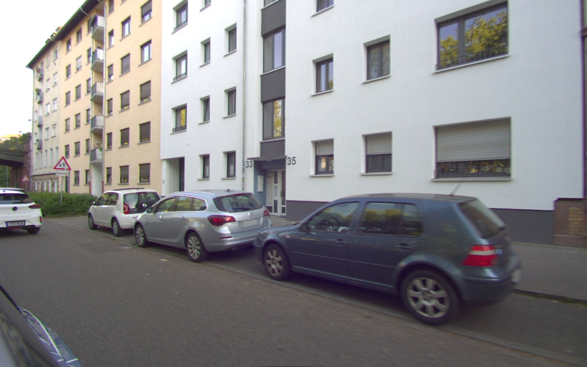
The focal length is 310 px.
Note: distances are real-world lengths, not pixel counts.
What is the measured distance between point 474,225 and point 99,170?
30557 mm

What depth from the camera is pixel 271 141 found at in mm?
13212

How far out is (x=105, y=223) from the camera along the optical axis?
1032 cm

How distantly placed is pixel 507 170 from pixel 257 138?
919cm

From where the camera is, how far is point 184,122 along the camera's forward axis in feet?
65.9

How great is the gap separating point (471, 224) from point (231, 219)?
169 inches

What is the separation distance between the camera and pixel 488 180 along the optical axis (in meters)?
7.71

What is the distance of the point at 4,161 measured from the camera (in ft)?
147

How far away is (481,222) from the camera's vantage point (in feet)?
11.1

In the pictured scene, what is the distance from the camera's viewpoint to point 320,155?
11444mm

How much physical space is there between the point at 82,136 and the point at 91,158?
3.88m

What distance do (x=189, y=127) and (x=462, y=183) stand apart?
1376 centimetres

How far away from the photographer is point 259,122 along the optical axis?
1372 centimetres

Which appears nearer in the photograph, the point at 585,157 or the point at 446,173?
the point at 585,157

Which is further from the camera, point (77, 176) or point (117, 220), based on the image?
point (77, 176)

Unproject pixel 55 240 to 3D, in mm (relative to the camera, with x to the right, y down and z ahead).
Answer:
(-7049, 1705, 9222)

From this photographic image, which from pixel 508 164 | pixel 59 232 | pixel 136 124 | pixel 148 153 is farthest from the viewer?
pixel 136 124

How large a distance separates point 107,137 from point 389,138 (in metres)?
23.9

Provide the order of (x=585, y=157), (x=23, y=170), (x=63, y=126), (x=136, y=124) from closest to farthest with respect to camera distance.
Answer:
(x=585, y=157) → (x=136, y=124) → (x=63, y=126) → (x=23, y=170)

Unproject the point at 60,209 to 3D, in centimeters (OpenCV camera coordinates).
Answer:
(-1192, 140, 1589)

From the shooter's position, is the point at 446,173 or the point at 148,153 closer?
the point at 446,173

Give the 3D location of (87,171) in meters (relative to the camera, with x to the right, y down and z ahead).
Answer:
(-18.41, -0.95, 27.85)

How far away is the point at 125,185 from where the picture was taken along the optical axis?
2235 cm
